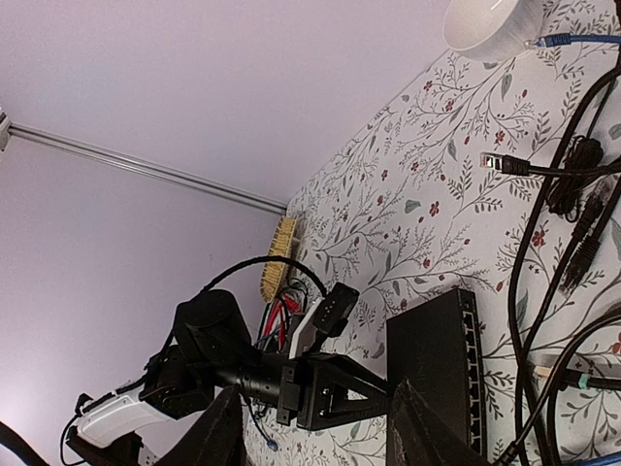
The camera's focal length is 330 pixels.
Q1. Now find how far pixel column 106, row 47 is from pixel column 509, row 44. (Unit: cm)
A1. Measured point to point, pixel column 509, row 44 and pixel column 106, row 47 are 61.0 cm apart.

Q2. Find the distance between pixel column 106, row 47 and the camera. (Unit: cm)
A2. Measured from the camera, pixel column 106, row 47 is 44.7 cm away.

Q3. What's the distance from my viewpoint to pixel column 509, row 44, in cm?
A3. The distance between the lens and pixel column 509, row 44 is 22.0 cm.

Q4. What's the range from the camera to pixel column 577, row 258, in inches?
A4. The z-distance from the camera to pixel column 577, row 258 is 6.6 in.

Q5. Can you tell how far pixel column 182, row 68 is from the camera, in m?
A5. The camera sees pixel column 182, row 68 at a depth of 0.501 m.

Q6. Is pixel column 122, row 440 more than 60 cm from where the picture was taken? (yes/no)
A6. No.

